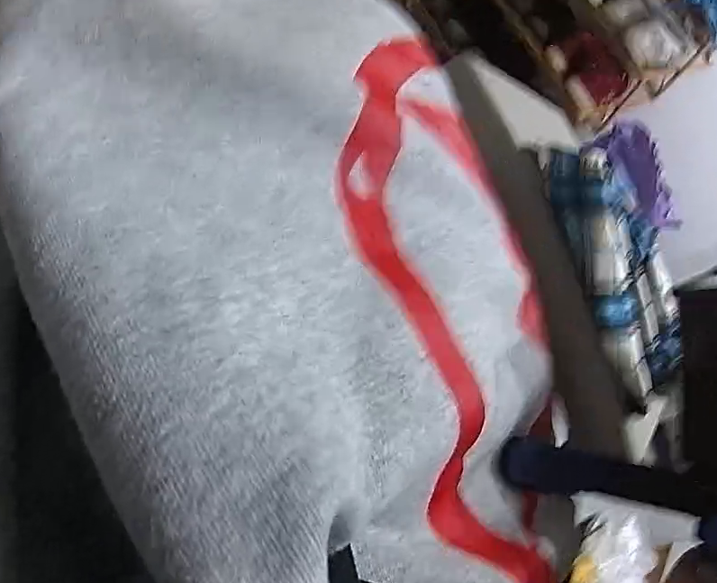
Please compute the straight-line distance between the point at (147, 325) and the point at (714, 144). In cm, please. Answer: 151.9 cm
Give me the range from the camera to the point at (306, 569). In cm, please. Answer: 8.2 cm
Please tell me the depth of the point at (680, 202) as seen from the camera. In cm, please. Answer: 126.9 cm
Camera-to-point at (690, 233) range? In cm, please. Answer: 126.6 cm
